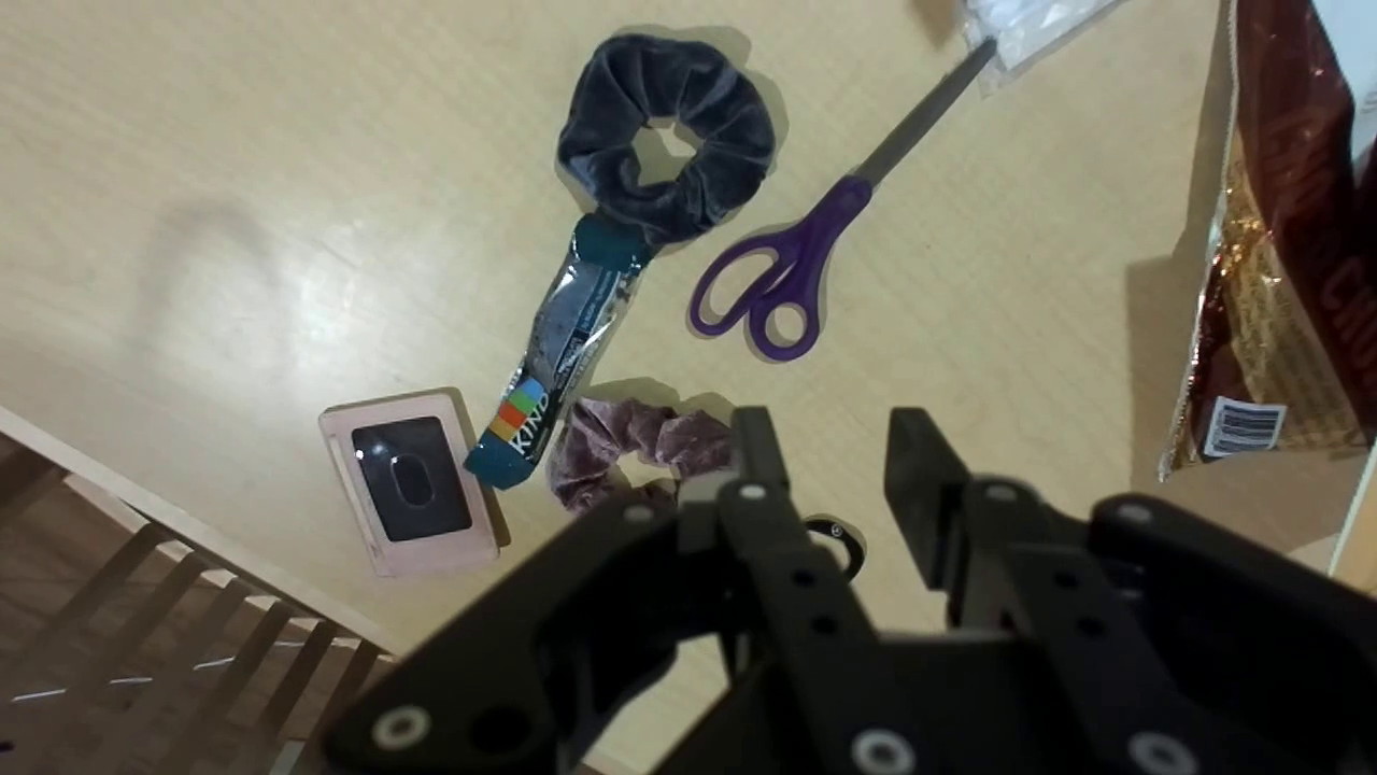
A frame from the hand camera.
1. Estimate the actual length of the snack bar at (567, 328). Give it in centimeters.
15.7 centimeters
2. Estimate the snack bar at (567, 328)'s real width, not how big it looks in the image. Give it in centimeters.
3.7 centimeters
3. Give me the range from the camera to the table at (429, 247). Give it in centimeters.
41.4 centimeters
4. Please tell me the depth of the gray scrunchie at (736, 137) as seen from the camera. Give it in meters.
0.379 meters
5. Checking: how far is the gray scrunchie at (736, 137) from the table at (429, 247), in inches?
6.7 inches
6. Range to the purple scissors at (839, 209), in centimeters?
39.8 centimeters
